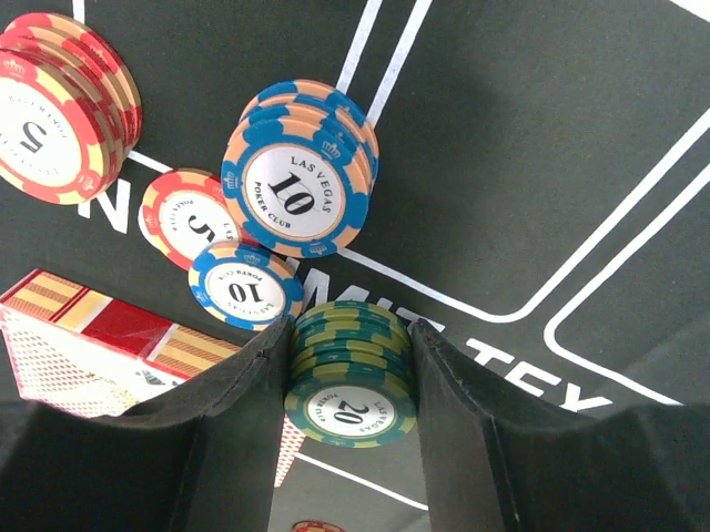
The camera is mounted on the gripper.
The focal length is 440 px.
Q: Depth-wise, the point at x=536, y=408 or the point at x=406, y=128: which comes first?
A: The point at x=536, y=408.
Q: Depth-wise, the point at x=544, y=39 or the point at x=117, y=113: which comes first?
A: The point at x=544, y=39.
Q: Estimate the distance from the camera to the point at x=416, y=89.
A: 105 mm.
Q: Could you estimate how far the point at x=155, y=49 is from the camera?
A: 111 mm.
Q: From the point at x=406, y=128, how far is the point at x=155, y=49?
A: 68 mm.
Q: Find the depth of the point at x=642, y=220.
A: 113 mm.
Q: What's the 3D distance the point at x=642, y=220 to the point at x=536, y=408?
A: 70 mm.
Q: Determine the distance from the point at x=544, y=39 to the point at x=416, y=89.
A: 29 mm.
